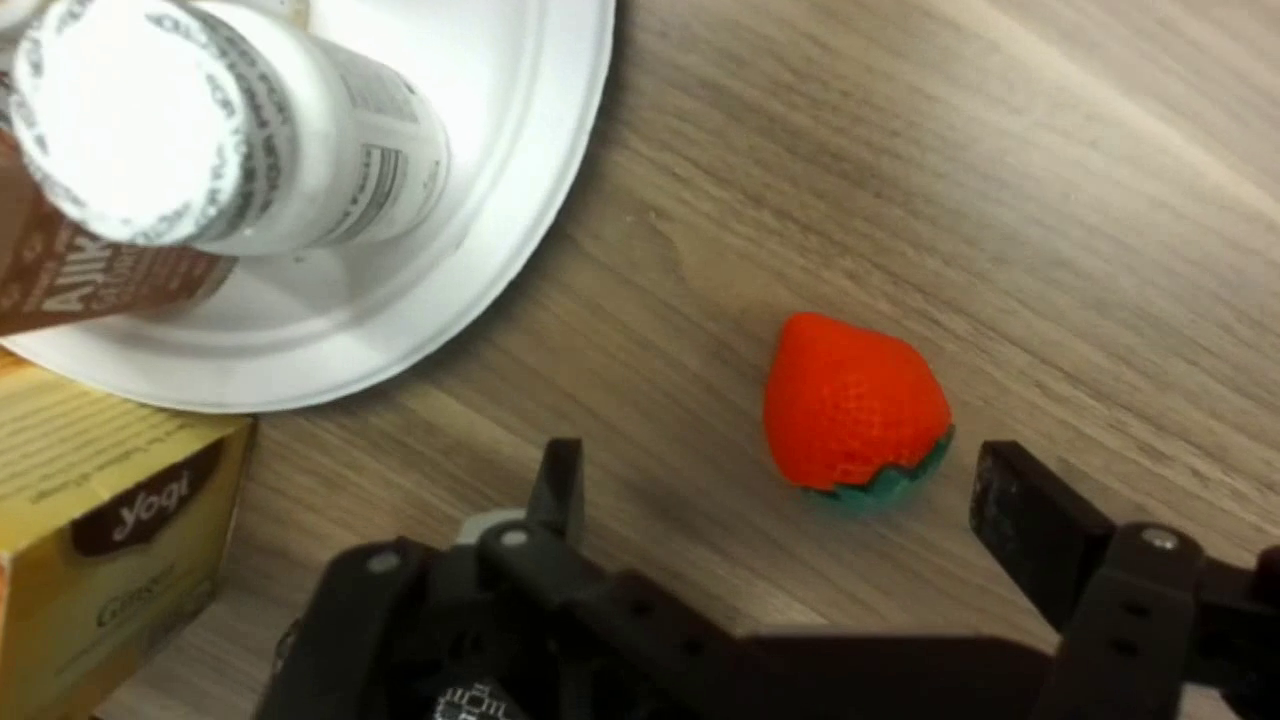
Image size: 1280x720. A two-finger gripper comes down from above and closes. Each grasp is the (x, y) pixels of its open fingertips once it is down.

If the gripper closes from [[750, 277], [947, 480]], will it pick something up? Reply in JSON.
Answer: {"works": true}

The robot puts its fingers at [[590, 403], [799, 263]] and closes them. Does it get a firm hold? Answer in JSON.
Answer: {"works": false, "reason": "misses"}

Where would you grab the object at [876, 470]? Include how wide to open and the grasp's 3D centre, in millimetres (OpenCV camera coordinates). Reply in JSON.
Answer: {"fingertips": [[734, 459], [962, 338]], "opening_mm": 65, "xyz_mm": [52, 10, 189]}

